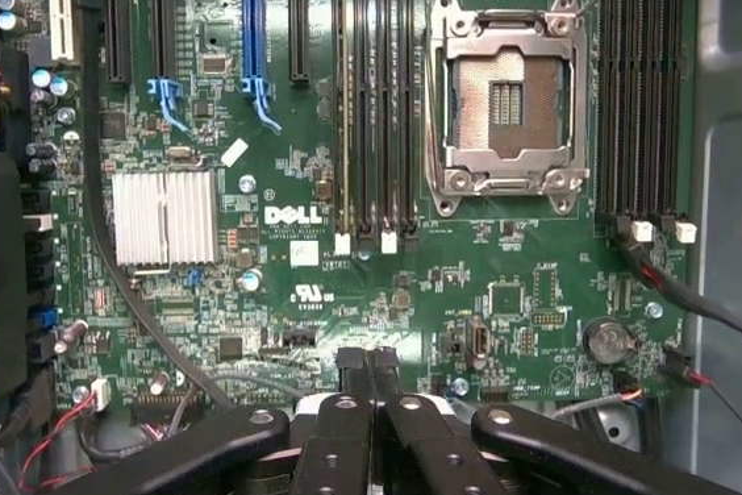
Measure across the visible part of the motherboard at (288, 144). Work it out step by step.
Actual span ≈ 30.5 cm
Endpoints: (34, 144), (688, 144)
Span in the image = 688 - 34 = 654 px
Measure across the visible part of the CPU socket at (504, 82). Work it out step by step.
Actual span ≈ 8.4 cm
Endpoints: (503, 11), (507, 195)
Span in the image = √((507 - 503)² + (195 - 11)²) = 184 px
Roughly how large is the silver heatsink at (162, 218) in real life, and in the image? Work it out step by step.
Actual span ≈ 4.6 cm
Endpoints: (114, 219), (215, 217)
Span in the image = √((215 - 114)² + (219 - 217)²) = 101 px
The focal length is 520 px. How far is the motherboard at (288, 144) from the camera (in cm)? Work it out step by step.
Depth = focal length × actual span / span in the image = 520 × 30.5 / 654 = 24.3 cm
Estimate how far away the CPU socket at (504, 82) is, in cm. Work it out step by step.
Depth = focal length × actual span / span in the image = 520 × 8.4 / 184 = 23.7 cm
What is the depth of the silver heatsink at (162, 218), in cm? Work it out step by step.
Depth = focal length × actual span / span in the image = 520 × 4.6 / 101 = 23.7 cm
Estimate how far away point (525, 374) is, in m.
0.253
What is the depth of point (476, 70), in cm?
23.8
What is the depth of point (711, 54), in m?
0.238
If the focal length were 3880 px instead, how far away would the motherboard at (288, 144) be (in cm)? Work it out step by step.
Depth = focal length × actual span / span in the image = 3880 × 30.5 / 654 = 180.9 cm
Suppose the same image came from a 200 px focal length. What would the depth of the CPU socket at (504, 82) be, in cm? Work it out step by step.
Depth = focal length × actual span / span in the image = 200 × 8.4 / 184 = 9.1 cm
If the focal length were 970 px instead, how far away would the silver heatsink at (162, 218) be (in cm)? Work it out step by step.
Depth = focal length × actual span / span in the image = 970 × 4.6 / 101 = 44.2 cm
